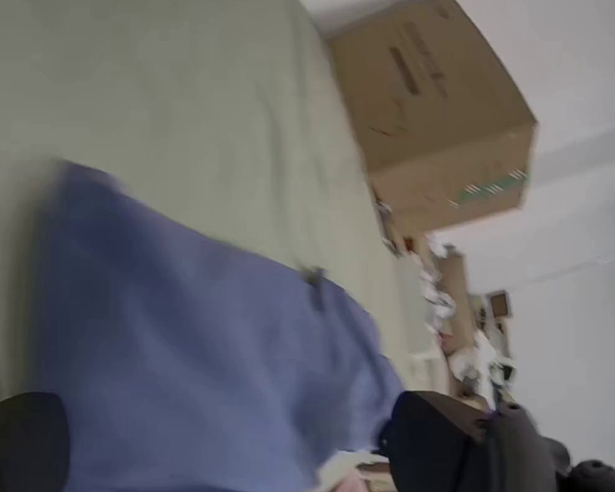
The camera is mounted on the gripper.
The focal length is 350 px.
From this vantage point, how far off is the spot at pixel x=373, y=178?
93.6 centimeters

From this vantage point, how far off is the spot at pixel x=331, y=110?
77.4 centimeters

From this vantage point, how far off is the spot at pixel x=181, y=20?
26.5 centimeters

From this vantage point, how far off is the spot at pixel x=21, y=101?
11.3 centimeters

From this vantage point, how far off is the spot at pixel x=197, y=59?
27.1 centimeters

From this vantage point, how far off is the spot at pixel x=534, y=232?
222.2 centimeters

